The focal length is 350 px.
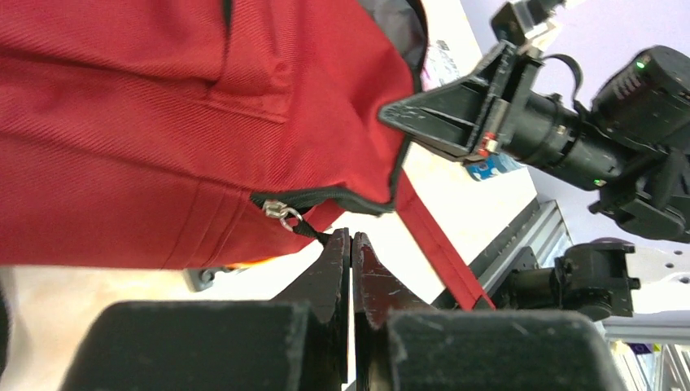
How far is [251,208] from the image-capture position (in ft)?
0.676

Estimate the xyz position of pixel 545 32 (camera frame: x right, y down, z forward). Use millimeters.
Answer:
(150, -126, 268)

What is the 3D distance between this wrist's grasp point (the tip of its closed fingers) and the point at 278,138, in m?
0.094

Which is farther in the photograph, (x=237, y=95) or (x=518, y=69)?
(x=518, y=69)

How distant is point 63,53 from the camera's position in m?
0.160

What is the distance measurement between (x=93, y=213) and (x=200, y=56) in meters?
0.098

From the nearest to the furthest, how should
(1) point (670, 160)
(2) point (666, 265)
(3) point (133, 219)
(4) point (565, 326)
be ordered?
(4) point (565, 326) → (3) point (133, 219) → (1) point (670, 160) → (2) point (666, 265)

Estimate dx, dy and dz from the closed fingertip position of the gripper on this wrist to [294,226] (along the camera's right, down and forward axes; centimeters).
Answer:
(-3.6, 0.0, 7.3)

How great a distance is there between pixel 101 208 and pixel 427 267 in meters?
0.333

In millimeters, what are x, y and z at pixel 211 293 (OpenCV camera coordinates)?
(-99, 70, 248)

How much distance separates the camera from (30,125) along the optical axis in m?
0.154

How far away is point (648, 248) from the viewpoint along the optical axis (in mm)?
394

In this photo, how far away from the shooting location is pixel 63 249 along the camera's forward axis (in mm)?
174

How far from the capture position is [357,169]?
23.6cm

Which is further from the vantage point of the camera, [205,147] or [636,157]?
[636,157]

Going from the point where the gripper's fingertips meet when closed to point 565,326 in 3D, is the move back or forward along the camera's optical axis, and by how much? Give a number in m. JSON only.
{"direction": "back", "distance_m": 0.115}

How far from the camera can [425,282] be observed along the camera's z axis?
16.00 inches

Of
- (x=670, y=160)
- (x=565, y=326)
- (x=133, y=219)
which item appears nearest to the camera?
(x=565, y=326)

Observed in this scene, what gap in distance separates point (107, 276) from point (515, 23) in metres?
0.339

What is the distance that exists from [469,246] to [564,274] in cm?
11.8

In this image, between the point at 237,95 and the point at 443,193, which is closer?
the point at 237,95

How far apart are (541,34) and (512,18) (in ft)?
0.087

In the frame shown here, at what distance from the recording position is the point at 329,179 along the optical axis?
0.723ft

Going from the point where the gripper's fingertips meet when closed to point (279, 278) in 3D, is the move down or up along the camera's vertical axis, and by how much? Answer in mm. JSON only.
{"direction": "down", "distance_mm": 48}

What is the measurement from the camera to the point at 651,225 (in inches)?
11.05

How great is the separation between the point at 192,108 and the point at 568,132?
26.9 cm

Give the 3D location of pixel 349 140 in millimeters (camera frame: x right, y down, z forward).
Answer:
(-1, -38, 241)
